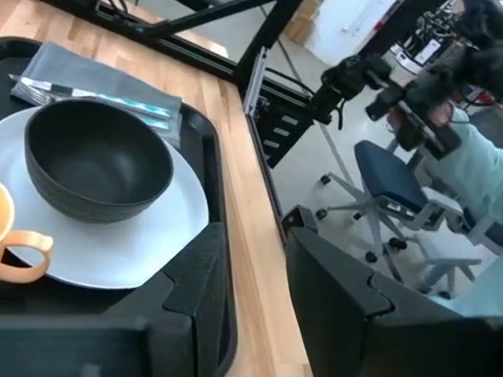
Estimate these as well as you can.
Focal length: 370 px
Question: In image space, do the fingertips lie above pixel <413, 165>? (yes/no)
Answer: No.

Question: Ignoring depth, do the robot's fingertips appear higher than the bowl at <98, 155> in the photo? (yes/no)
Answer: No.

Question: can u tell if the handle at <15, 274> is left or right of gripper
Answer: Left.

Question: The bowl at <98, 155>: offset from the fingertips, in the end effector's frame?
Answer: Left by 16.0 centimeters, down by 7.4 centimeters, forward by 32.8 centimeters.

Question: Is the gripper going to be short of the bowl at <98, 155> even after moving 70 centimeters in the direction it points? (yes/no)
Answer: No.

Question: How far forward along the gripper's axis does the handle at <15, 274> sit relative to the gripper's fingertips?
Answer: Approximately 16.2 centimeters.

